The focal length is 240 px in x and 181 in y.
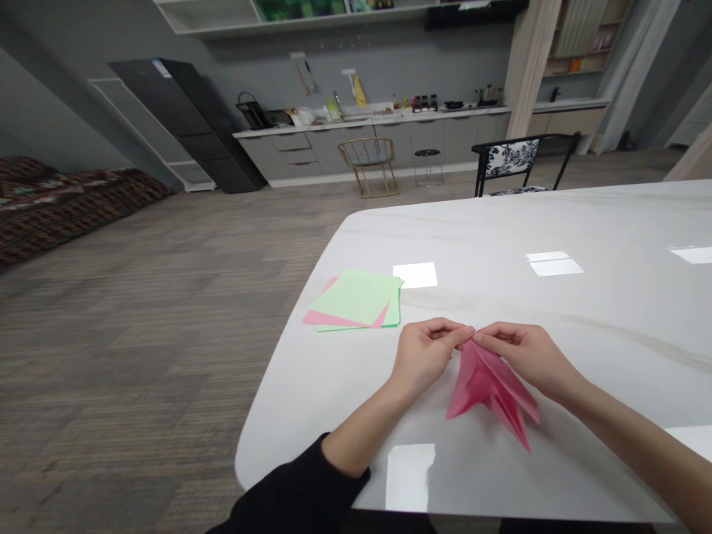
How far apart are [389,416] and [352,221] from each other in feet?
2.150

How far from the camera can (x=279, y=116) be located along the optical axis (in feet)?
10.811

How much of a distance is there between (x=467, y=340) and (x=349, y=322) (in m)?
0.222

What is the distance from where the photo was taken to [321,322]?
0.457 meters

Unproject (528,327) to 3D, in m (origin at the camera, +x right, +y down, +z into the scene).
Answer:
(0.197, 0.095, 0.230)

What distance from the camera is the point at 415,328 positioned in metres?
0.274

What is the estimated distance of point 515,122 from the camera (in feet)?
7.611

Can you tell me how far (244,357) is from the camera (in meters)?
1.291

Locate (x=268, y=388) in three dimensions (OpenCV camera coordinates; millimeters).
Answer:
(-116, 228, 374)

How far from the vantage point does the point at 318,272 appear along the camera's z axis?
60.8 centimetres

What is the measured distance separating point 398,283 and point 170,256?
257.8 cm

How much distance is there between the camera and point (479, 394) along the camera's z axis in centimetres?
25.5

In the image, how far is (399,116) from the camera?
2.730 meters

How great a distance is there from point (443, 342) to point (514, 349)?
77mm

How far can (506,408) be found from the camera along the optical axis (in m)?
0.229

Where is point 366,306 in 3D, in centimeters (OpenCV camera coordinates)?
(2.4, 10.1, 45.8)
